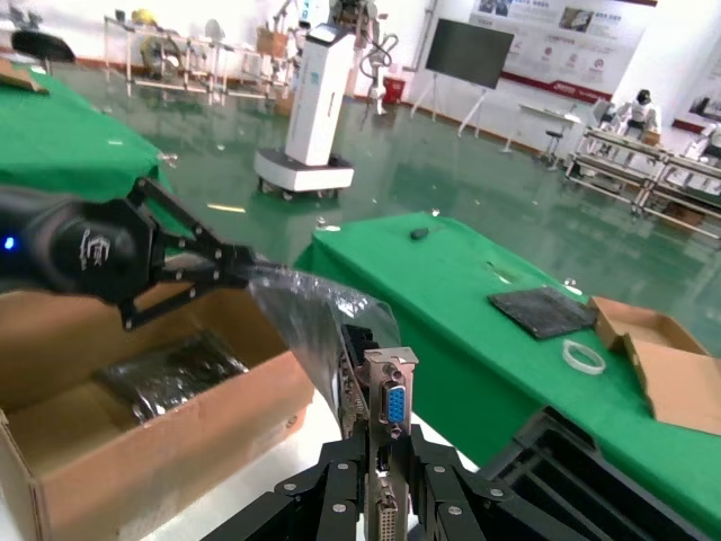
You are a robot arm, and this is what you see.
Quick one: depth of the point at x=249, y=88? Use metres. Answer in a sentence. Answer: It's about 5.969 m away.
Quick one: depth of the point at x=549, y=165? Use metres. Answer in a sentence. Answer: It's about 6.825 m away.
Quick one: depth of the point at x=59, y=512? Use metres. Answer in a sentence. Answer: It's about 0.331 m away.
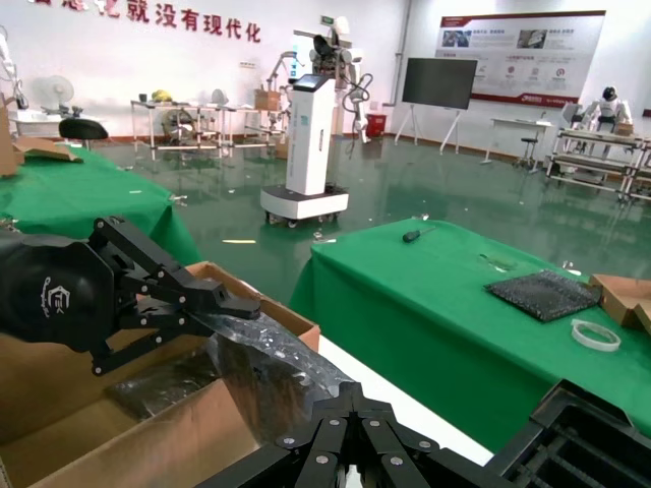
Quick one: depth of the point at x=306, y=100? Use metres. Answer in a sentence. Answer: It's about 2.995 m away.
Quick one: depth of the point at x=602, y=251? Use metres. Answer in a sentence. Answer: It's about 3.506 m away.
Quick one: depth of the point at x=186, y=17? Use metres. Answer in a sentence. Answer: It's about 5.384 m away.
